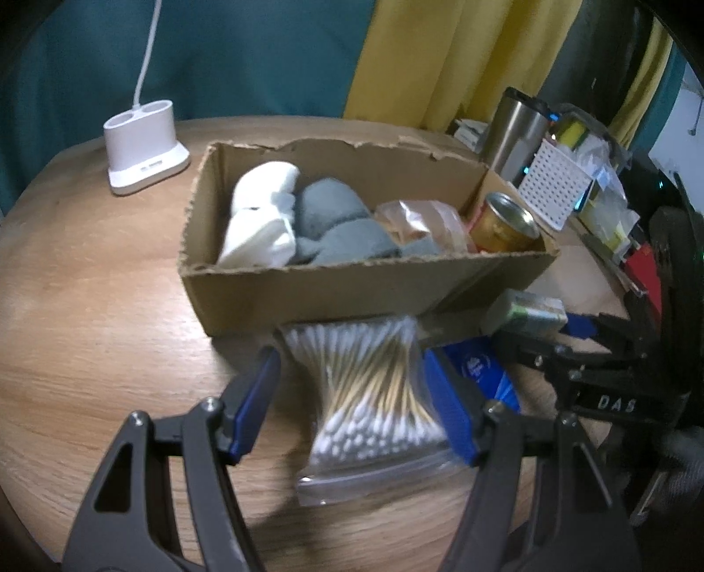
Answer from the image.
Q1. Estimate the camera's range to the surface at [209, 99]. Answer in cm. Number only.
A1. 32.3

Q2. Which is more close to camera, the surface at [357, 70] or the surface at [205, 84]?
A2. surface at [205, 84]

Q3. How far is the surface at [205, 84] away from the surface at [357, 70]? Answer in cm. Number only.
A3. 25.6

Q4. Camera-to-surface at [409, 423] range? Answer in cm. Number only.
A4. 11.2

Q5. Find the distance between the surface at [209, 99] and the surface at [346, 183]. Answer in cm. Number only.
A5. 34.4

